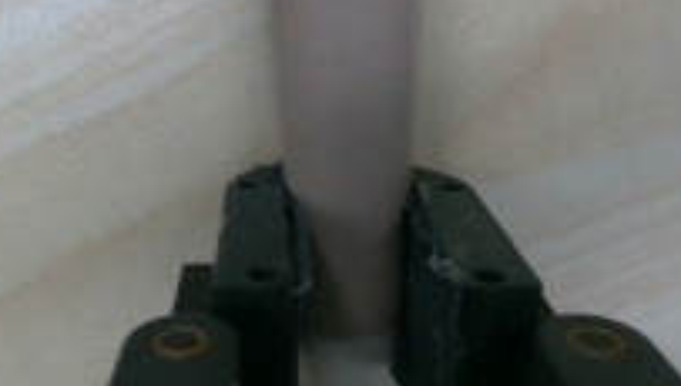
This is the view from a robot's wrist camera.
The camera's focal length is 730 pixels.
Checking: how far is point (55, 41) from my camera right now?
10.5 cm
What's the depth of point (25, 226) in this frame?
11.2 cm
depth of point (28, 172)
11.0 cm
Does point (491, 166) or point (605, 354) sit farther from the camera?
point (491, 166)
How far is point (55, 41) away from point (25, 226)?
3.0 cm
